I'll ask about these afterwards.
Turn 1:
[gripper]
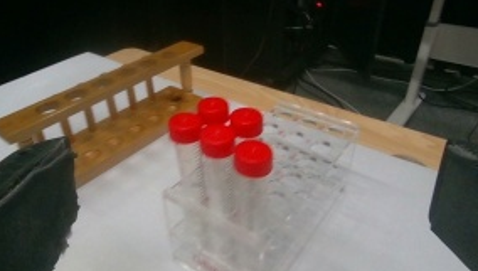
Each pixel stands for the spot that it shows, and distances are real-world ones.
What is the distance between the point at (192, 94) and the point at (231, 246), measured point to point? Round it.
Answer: 27cm.
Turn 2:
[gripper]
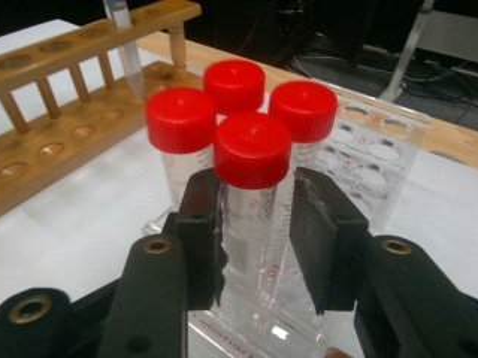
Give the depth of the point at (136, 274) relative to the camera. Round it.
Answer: 6cm.
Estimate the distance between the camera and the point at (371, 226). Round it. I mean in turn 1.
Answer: 32cm.
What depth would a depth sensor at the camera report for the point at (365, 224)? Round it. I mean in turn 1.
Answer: 32cm.
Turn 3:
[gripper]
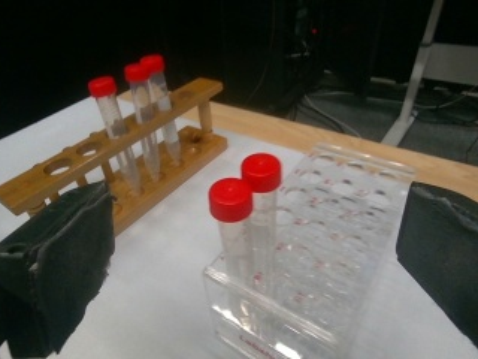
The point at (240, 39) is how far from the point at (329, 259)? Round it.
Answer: 144cm.
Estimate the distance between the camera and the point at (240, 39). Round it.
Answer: 146cm.
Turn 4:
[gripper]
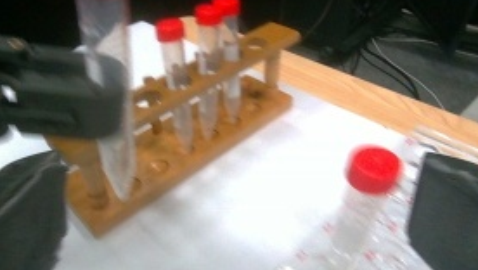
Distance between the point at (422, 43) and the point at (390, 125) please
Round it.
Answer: 166cm.
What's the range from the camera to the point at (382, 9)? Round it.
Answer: 183cm.
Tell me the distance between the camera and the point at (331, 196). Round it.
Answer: 32cm.
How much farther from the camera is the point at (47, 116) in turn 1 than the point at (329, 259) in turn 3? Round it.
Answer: 11cm.
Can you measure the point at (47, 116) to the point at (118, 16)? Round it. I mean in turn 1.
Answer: 133cm.
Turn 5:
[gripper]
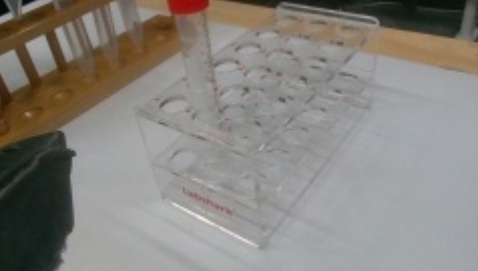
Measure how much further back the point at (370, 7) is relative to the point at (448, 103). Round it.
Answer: 163cm.
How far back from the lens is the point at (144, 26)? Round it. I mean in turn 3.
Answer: 146cm.
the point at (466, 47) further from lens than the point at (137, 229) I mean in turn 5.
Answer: Yes.
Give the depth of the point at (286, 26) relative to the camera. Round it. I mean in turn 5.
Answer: 31cm.
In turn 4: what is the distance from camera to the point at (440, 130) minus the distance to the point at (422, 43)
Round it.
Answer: -145cm.
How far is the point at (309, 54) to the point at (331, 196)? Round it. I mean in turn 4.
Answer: 148cm.
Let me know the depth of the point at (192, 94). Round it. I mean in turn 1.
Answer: 47cm.
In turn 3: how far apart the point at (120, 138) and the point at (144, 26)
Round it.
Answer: 140cm.
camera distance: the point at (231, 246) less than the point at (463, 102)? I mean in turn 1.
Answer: Yes.
